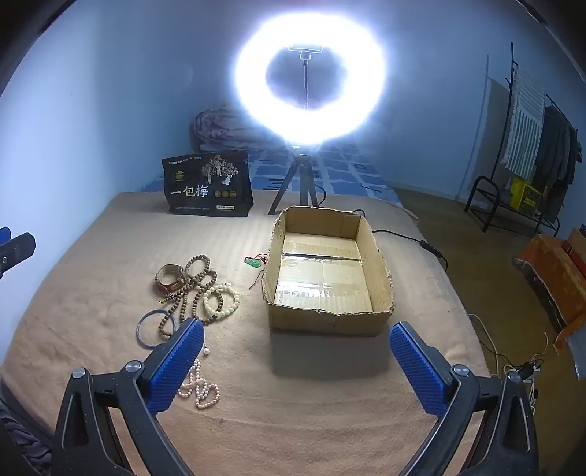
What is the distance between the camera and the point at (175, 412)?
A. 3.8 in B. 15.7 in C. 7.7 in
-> C
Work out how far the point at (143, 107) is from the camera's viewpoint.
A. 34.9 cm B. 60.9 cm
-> B
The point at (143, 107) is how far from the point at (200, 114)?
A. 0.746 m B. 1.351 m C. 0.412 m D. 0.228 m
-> C
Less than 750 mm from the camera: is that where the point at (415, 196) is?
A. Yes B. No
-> B
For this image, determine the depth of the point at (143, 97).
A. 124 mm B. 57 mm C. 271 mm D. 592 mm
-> D
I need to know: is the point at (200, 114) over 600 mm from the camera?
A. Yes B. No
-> A
